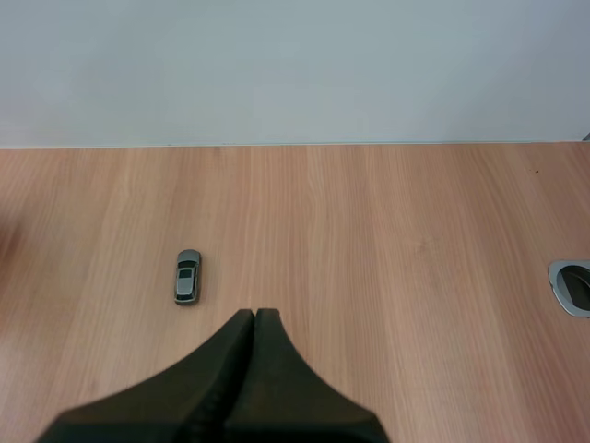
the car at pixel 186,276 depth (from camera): 15.9 inches
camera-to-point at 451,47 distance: 15.3 inches
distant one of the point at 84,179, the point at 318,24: the point at 84,179
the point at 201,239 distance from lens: 17.7 inches
